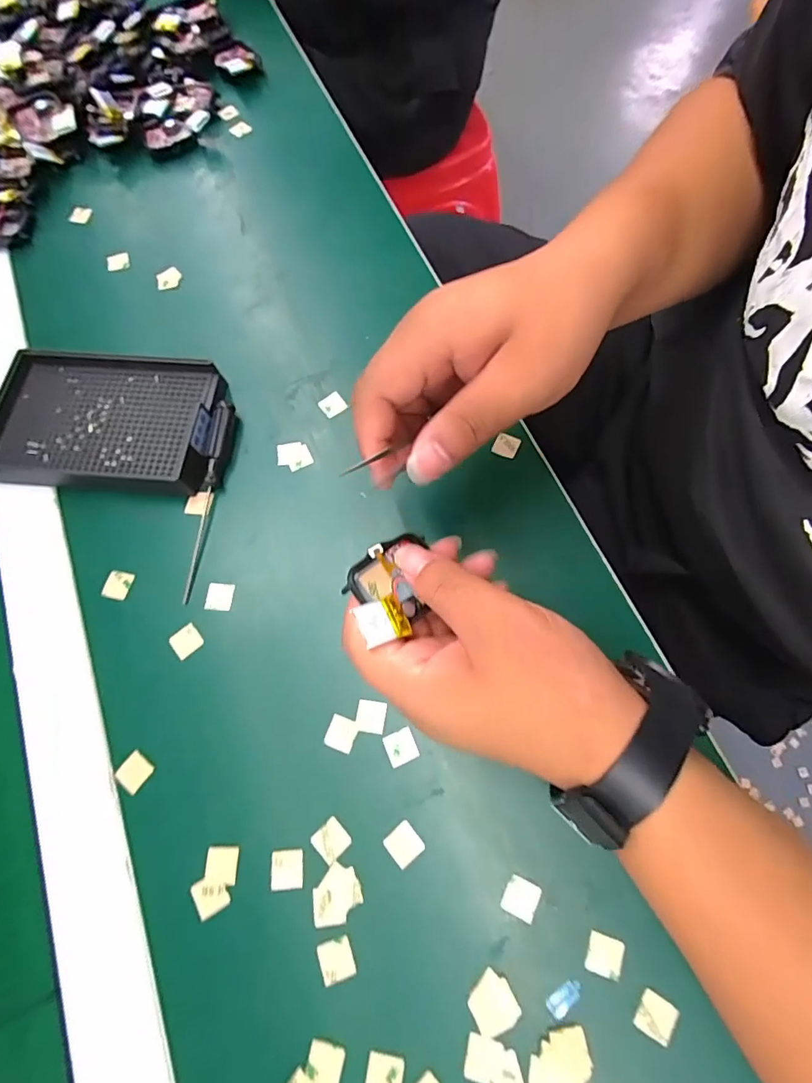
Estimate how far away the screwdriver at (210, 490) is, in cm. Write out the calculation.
Opposite edges: (224, 400), (187, 605)
Physical span across the line of sight ≈ 13.1 cm
Span in pixels = √((224 − 187)² + (605 − 400)²) = 208 px
Focal length ≈ 490 px
Depth = focal length × physical span ÷ span in pixels = 490 × 13.1 ÷ 208 = 30.9 cm
